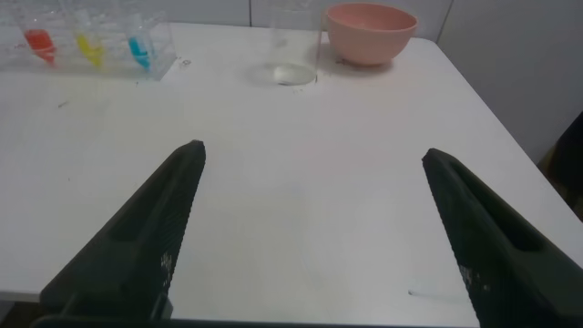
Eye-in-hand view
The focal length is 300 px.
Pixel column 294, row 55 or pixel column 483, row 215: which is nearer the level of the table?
pixel column 294, row 55
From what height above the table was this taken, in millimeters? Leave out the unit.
217
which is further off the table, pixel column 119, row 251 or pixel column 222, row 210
pixel column 119, row 251
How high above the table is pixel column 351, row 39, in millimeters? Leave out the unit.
55
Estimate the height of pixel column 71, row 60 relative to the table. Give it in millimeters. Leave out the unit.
16
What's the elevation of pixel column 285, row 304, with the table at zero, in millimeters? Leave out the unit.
0
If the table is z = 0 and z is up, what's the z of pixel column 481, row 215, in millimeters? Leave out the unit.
150
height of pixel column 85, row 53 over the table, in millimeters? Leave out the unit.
28
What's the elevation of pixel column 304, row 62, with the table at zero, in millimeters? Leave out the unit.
33
